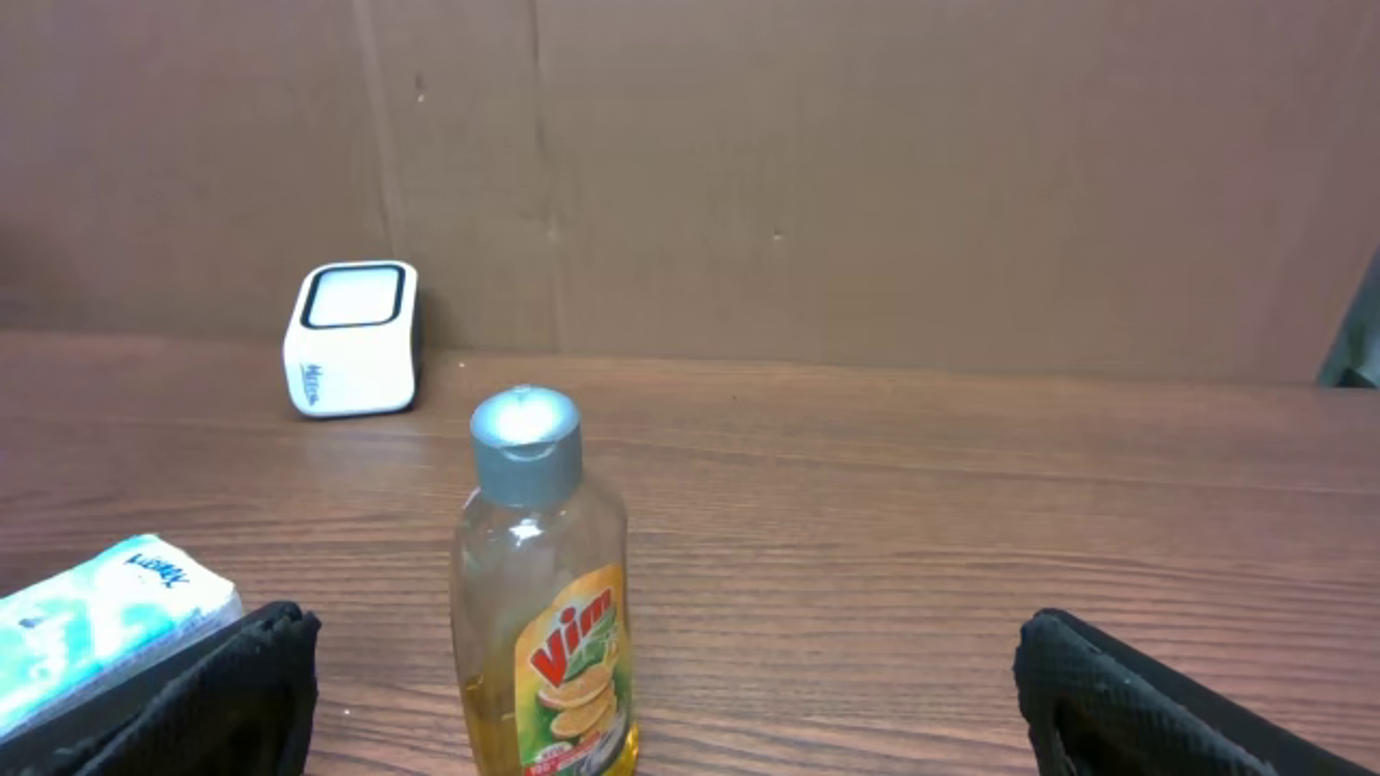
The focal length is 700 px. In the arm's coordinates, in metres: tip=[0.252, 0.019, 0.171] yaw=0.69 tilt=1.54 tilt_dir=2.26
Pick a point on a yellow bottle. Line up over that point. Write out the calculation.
Yellow bottle: pixel (542, 591)
Where the gripper would land: below the picture
Offset right in the picture ≈ -0.041 m
Offset up in the picture ≈ 0.087 m
Picture right, in the arm's axes = (cos(yaw), sin(yaw)) = (cos(0.69), sin(0.69)) = (0.771, 0.637)
Picture up, in the arm's axes = (-sin(yaw), cos(yaw)) = (-0.637, 0.771)
Move = offset right · picture right + offset up · picture up = -0.041 · (0.771, 0.637) + 0.087 · (-0.637, 0.771) = (-0.087, 0.041) m
Target = tip + move = (0.252, 0.019) + (-0.087, 0.041) = (0.165, 0.060) m
Distance to move = √((-0.087)² + 0.041²) = 0.096 m
Already lined up (within 0.02 m)? 0.096 ≥ 0.02, so no
